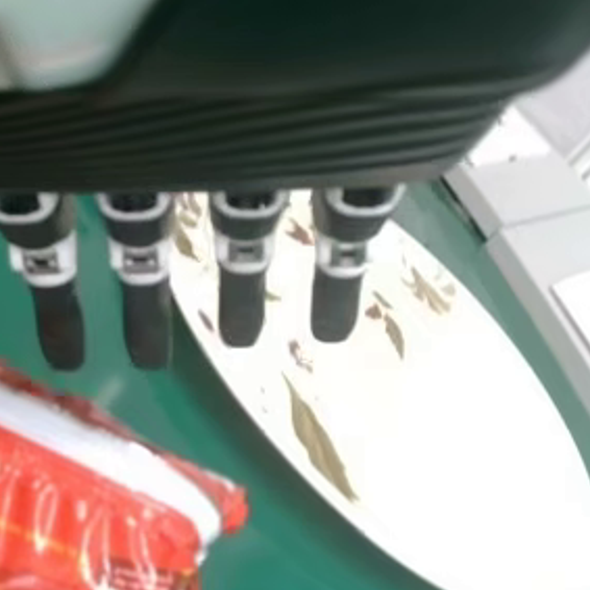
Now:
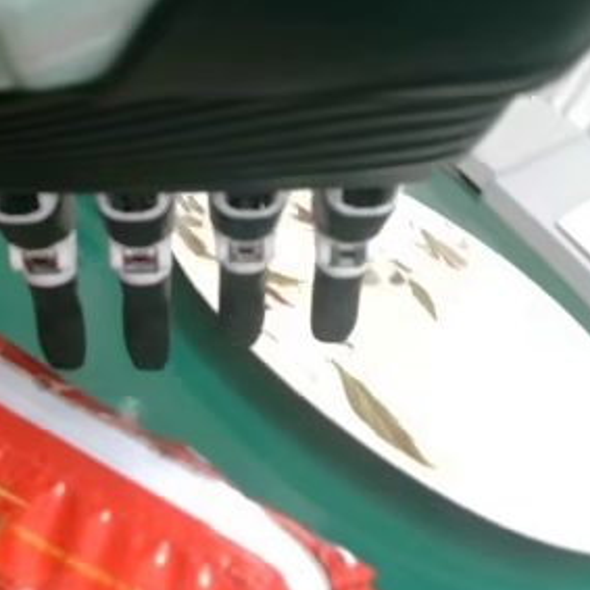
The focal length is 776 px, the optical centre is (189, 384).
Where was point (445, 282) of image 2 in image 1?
[421, 325]
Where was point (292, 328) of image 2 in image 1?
[267, 344]
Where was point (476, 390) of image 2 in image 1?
[425, 436]
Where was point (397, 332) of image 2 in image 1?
[361, 366]
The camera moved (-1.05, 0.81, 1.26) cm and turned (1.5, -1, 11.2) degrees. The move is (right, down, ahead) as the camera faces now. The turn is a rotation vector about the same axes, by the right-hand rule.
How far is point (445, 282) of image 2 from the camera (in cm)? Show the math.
Match in image 1: (421, 325)
Lens distortion: too large to triangulate
Depth by eye ≈ 42.1 cm
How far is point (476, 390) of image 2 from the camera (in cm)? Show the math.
Match in image 1: (425, 436)
Lens distortion: too large to triangulate
Depth by eye ≈ 34.5 cm
